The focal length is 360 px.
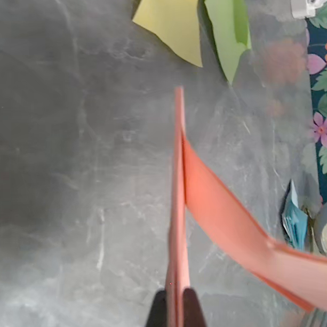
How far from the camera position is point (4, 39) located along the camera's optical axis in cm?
13.4

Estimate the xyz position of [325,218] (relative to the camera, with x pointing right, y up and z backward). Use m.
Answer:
(0.223, -0.068, -0.494)

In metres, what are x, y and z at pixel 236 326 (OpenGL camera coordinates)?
(0.060, -0.120, -0.308)

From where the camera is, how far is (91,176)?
0.567ft

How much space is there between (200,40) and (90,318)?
18.6 centimetres

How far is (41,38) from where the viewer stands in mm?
147

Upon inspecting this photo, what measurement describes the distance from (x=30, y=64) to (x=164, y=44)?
101 millimetres

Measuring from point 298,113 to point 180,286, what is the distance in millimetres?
482

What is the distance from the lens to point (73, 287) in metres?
0.165

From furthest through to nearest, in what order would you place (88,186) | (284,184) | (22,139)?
(284,184), (88,186), (22,139)

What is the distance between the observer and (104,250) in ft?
0.592

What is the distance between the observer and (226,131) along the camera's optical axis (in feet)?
0.996

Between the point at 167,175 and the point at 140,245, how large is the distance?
4.3cm

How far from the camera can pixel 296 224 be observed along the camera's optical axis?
452mm

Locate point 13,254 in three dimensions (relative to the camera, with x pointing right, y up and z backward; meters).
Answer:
(-0.055, -0.030, -0.141)

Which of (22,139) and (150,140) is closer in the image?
(22,139)

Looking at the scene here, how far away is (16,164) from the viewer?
0.461 feet

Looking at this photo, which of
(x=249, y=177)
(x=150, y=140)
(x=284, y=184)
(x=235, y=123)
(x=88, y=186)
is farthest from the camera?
(x=284, y=184)

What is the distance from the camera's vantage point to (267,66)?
401 mm

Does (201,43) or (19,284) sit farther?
(201,43)

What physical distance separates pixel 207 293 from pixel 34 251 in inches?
6.04

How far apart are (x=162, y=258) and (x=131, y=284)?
3.0 centimetres

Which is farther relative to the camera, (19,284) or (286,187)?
(286,187)
